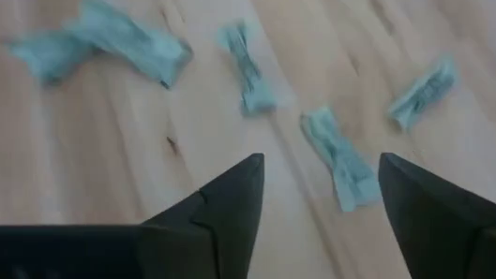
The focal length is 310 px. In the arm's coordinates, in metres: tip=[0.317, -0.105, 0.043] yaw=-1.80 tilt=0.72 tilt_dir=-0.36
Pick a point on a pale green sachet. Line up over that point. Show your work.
Pale green sachet: at (355, 182)
Spot straight below the gripper: (301, 184)
Gap right in the picture ~ 0.030 m
Gap up in the picture ~ 0.002 m
Picture right, in the arm's axes = (cos(yaw), sin(yaw)) = (cos(-1.80), sin(-1.80)) = (-0.227, -0.974)
Picture up, in the arm's axes = (-sin(yaw), cos(yaw)) = (0.974, -0.227)
Move = gap right * picture right + gap up * picture up = 0.030 * (-0.227, -0.974) + 0.002 * (0.974, -0.227) = (-0.005, -0.030) m
New position = tip + move = (0.317, -0.105) + (-0.005, -0.030) = (0.312, -0.135) m
Distance to move = sqrt((-0.005)**2 + (-0.030)**2) = 0.030 m
Lined up before the move (within 0.02 m)? 0.030 >= 0.02, so no
